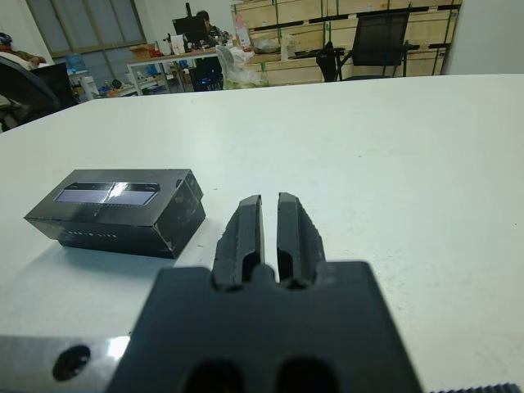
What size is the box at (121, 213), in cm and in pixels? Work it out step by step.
Real size ≈ 12.4 cm
Opposite edges: (29, 213), (204, 213)
Size in the image = 204 − 29 = 175 px
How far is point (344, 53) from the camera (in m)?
2.049
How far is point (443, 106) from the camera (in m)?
0.353
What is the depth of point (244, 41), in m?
2.761
